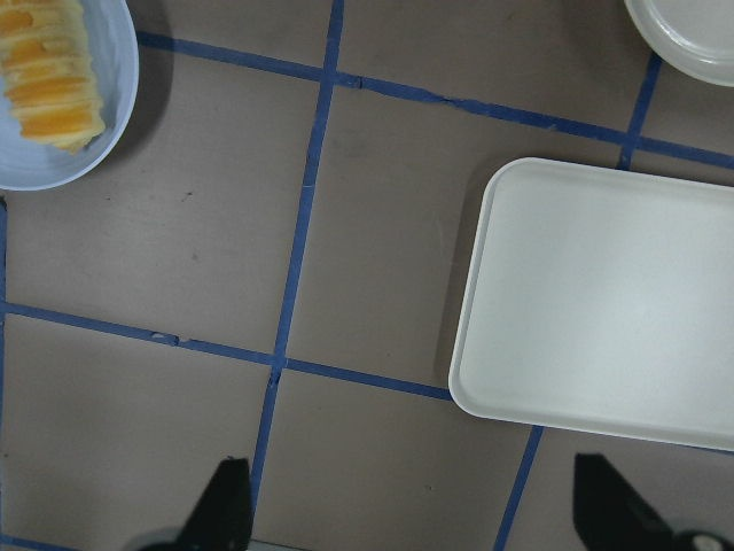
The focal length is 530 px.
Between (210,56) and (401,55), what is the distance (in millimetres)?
144

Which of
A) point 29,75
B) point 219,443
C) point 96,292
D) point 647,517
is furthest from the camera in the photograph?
point 219,443

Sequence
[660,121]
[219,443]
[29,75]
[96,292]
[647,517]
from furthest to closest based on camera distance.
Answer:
[219,443] → [96,292] → [660,121] → [29,75] → [647,517]

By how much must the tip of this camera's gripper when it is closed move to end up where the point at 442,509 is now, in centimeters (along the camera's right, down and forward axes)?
(5.6, 16.0, 33.7)

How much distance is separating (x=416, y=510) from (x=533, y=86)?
0.382 m

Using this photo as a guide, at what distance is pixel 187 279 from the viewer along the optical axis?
447 mm

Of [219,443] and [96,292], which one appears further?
[219,443]

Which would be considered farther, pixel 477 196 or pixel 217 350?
pixel 217 350

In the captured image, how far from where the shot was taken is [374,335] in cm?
45.5

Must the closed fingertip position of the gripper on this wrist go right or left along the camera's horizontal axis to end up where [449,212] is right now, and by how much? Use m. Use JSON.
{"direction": "right", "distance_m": 0.052}

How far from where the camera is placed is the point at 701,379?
17.97 inches

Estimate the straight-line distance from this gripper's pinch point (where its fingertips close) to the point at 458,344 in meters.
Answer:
0.297

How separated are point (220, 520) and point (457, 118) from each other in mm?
354

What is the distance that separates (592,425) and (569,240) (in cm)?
16.7

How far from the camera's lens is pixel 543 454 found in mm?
479

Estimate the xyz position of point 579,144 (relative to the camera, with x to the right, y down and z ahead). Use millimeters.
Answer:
(162, -101, 411)

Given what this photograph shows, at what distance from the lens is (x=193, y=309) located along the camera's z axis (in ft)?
1.487

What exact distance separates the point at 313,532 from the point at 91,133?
1.302 feet

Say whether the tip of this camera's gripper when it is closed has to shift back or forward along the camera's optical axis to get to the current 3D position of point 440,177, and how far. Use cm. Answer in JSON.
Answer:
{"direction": "forward", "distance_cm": 26.0}

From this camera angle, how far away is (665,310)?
0.442 metres

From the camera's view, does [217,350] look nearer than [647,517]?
No

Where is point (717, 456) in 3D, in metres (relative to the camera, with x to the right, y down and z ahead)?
(0.313, 0.162, 0.477)

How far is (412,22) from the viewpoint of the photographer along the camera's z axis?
0.392 m

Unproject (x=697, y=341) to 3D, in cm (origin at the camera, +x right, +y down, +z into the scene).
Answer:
(27.7, 5.6, 44.8)

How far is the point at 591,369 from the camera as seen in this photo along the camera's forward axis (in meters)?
0.456

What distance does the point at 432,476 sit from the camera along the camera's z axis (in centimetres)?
48.8

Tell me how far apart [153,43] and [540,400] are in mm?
426
